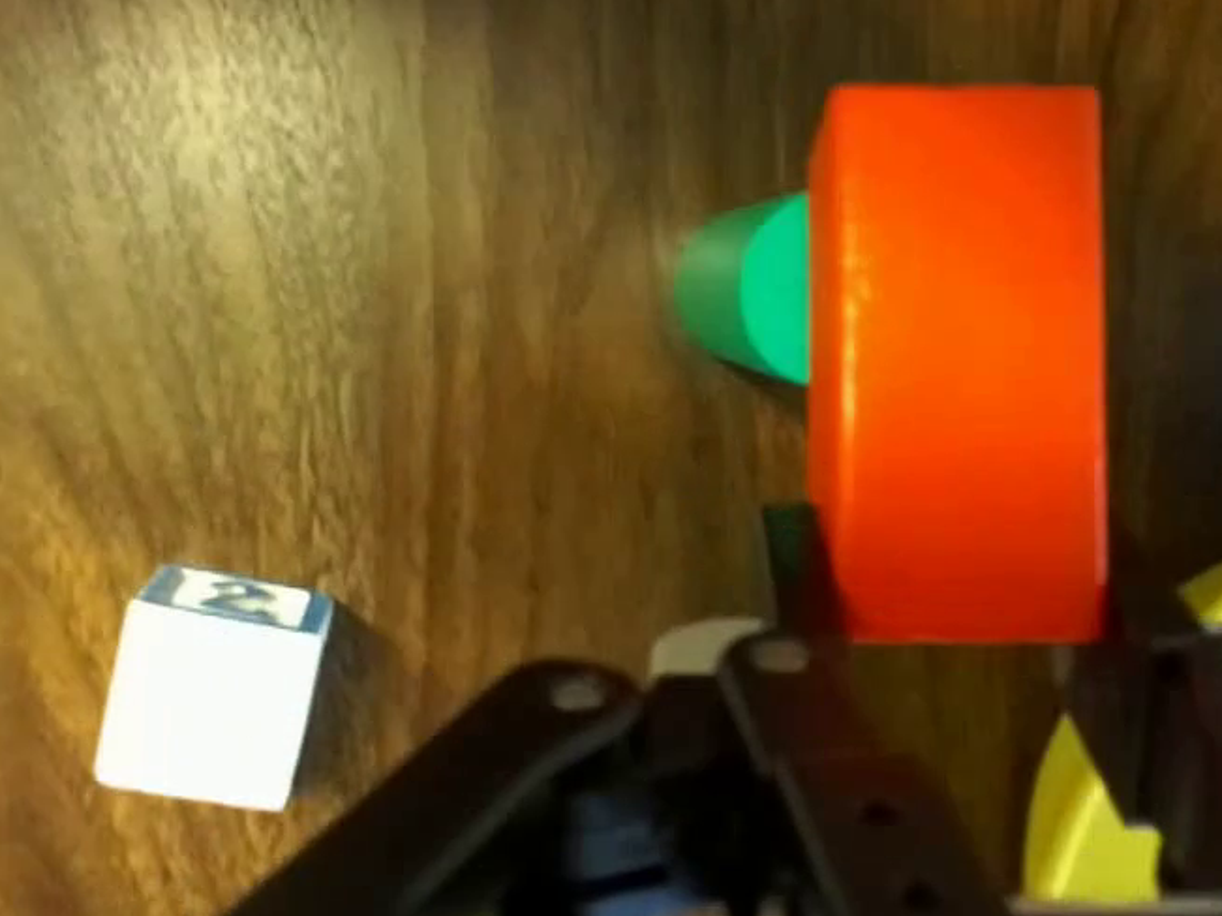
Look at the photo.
To slide the white cube at [218, 654] away from the orange block at [952, 181], which way should I push it, right or left, from the camera's view?
Left
Should the operator aim the camera further left or right to push the orange block at [952, 181] out of the frame sooner?
Left
If the orange block at [952, 181] were picked up and set down right beside the white cube at [218, 654], would it have moved mostly toward the camera or away from the camera?
Away from the camera
If a grayscale depth render shows close things white and distant things black, which would be whiter, the orange block at [952, 181] or the white cube at [218, 654]?
The orange block
